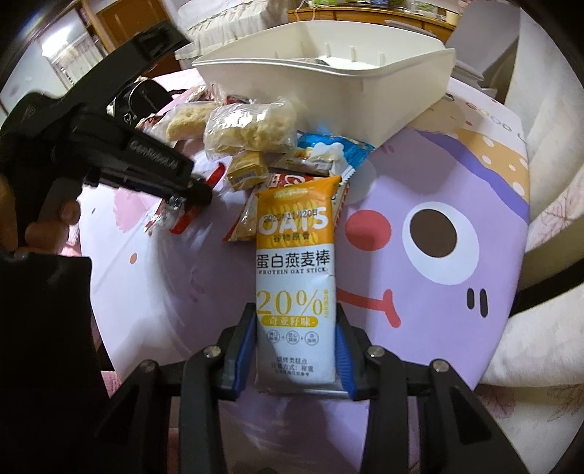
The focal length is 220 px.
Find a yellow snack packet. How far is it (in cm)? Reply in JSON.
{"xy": [295, 237], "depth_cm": 11.2}
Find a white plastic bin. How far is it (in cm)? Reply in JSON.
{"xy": [386, 74], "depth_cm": 10.3}
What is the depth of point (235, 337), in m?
0.090
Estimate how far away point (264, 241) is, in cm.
11.7
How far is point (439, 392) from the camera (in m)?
0.053
